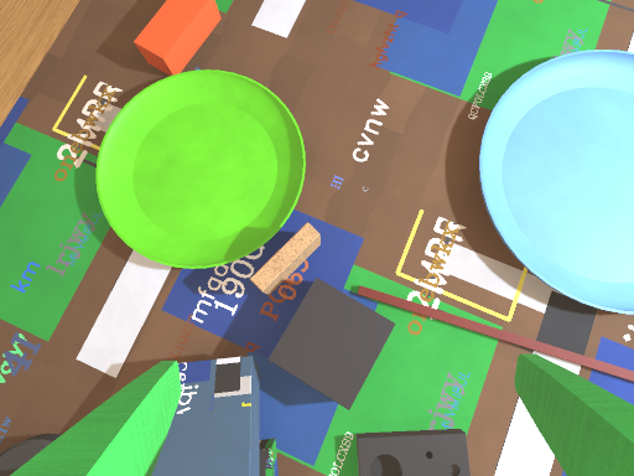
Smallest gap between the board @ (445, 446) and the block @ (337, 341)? Approx. 3 cm.
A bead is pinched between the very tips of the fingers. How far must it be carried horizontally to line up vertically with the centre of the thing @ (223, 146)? Approx. 21 cm.
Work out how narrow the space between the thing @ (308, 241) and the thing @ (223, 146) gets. Approx. 2 cm.
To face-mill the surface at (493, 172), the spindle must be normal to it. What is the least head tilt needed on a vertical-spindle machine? Approx. 22°.
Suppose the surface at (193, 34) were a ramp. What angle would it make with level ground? Approx. 90°.
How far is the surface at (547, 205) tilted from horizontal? Approx. 0°.
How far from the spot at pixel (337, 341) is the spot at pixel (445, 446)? Approx. 13 cm.
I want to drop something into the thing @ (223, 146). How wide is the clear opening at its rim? Approx. 20 cm.
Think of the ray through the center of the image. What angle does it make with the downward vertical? Approx. 12°.
